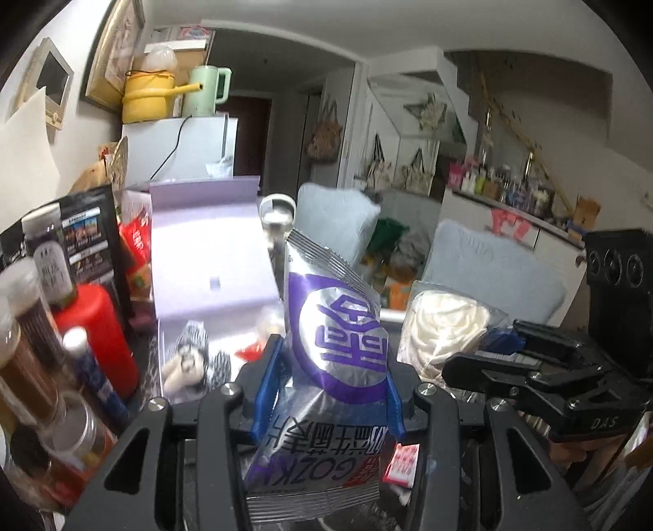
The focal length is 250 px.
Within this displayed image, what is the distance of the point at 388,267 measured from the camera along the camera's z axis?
2217 mm

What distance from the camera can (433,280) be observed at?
715 millimetres

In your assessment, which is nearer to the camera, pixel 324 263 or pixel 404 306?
pixel 324 263

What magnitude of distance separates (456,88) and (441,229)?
1478mm

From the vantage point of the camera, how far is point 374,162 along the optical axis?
200.9cm

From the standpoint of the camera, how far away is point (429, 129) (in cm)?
222.7

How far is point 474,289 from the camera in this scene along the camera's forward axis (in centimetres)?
61.8

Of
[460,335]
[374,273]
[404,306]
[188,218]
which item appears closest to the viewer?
[460,335]

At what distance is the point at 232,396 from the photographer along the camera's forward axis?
72 mm

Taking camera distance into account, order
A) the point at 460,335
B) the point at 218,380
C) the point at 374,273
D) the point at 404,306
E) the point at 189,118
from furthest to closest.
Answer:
the point at 374,273
the point at 404,306
the point at 189,118
the point at 218,380
the point at 460,335

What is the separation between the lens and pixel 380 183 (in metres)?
2.167

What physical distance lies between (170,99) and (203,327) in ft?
3.171

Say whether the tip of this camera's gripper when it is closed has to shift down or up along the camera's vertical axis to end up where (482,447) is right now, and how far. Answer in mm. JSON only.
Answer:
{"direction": "down", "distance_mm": 20}

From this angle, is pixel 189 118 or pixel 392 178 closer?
pixel 189 118

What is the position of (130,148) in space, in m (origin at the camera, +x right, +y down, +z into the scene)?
(-0.770, -0.502, 0.667)

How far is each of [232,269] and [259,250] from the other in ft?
0.219

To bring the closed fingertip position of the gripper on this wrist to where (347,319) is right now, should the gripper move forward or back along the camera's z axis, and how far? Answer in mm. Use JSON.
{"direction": "back", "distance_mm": 38}

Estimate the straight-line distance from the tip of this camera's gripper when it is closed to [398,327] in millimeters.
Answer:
290

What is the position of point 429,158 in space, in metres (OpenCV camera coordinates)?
(1.168, -1.312, 2.400)

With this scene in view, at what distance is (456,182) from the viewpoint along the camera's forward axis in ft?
5.187

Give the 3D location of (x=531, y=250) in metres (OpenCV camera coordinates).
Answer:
(1.267, -0.156, 1.149)

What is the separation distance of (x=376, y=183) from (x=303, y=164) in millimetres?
1292

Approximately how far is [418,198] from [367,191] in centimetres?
53.2

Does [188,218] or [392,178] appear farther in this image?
[392,178]

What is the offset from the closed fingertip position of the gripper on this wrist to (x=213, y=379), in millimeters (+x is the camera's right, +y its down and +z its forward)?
(-149, 103, 159)

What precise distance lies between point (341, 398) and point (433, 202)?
7.729 ft

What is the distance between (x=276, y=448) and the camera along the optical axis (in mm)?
62
